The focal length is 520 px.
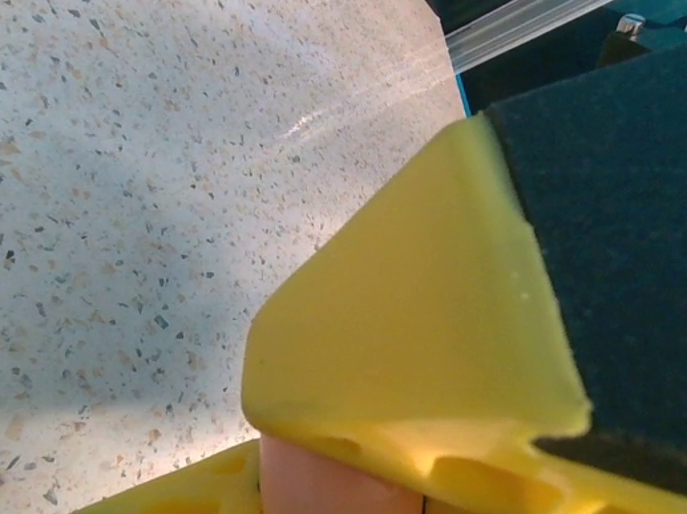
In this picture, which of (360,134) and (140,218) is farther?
(360,134)

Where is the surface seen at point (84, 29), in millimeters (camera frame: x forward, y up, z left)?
(161, 70, 80)

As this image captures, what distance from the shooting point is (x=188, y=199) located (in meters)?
0.18

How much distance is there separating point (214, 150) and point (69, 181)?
0.215 ft

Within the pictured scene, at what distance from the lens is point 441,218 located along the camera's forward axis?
46mm

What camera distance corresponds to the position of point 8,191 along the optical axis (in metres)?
0.12

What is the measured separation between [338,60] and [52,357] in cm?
26.3

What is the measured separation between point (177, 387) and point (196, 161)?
8.2 cm

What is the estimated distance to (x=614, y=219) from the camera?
0.134 ft

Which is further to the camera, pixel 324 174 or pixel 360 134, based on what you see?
pixel 360 134

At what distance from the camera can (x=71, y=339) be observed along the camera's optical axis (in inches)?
5.01

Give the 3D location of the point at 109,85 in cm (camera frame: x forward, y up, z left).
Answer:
(16.3, 5.4, 7.3)

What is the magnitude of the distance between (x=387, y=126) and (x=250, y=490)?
1.073 ft

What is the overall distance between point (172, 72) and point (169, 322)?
94mm

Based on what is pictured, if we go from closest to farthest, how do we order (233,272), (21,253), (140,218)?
(21,253) < (140,218) < (233,272)

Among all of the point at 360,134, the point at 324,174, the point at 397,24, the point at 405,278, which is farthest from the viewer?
the point at 397,24

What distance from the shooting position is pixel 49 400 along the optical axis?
0.388 feet

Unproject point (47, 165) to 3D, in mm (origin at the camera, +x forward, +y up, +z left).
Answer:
(136, 24, 78)

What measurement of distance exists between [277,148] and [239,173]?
0.115ft

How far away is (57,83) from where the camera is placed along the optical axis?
14.7cm

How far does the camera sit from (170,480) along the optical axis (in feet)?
0.25

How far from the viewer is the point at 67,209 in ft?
0.45

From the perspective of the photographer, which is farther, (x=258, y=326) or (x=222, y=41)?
(x=222, y=41)
